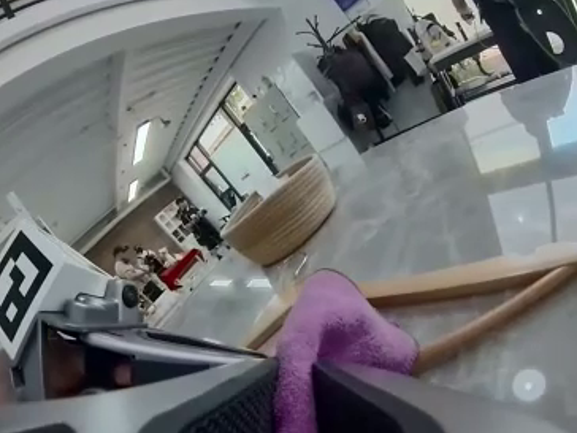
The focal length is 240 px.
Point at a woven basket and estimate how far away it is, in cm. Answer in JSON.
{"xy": [265, 232], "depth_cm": 35.6}
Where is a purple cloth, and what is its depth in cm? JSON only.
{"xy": [332, 322], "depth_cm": 10.9}
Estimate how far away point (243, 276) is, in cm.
44.7
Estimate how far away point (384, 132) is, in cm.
252.8
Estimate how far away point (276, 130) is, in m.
3.299
